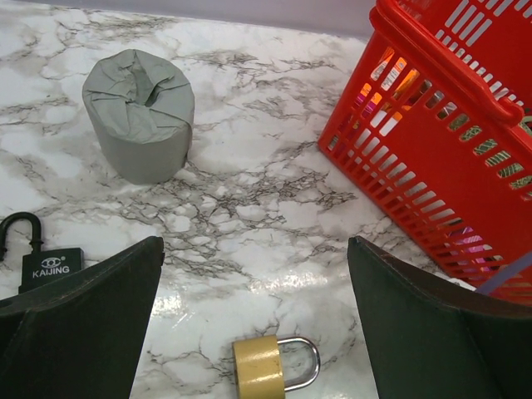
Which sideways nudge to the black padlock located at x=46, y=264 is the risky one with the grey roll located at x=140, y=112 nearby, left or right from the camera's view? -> right
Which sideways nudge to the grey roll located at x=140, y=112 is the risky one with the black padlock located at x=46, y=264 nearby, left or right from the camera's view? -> left
